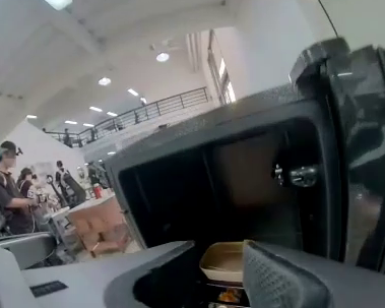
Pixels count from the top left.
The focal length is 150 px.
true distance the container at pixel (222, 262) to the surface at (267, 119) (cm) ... 42
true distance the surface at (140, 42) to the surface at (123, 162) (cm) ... 254
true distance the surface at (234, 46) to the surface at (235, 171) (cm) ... 285
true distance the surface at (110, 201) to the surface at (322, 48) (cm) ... 253
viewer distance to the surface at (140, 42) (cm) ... 206
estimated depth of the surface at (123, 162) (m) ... 0.28
